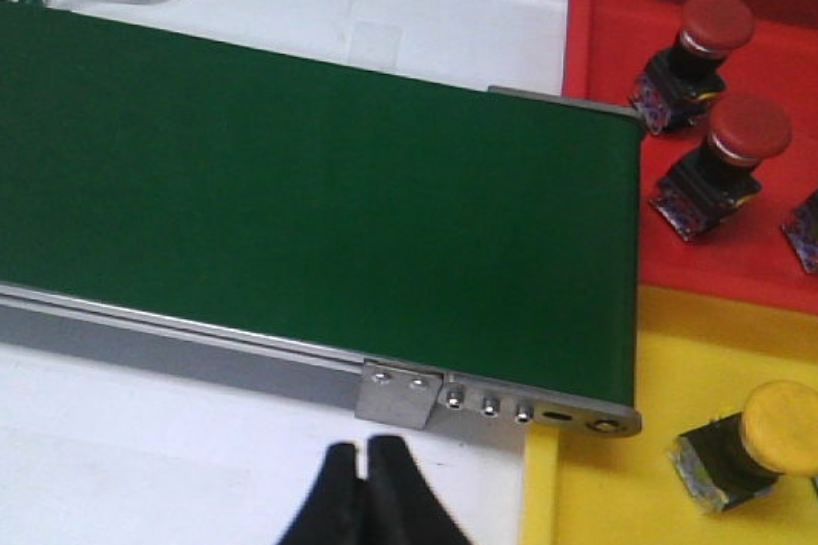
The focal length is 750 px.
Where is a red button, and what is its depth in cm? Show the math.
Location: (720, 25)
Opposite edges: (683, 21), (754, 21)
Apparent size = 754 - 683 = 71 px
Physical size ≈ 3.6 cm
Depth = focal length × physical size / apparent size = 750 × 3.6 / 71 = 38.0 cm
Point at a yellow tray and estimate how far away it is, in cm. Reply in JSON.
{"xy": [611, 510], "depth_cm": 34.6}
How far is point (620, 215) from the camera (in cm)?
34.1
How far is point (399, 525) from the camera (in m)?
0.087
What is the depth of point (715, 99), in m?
0.422
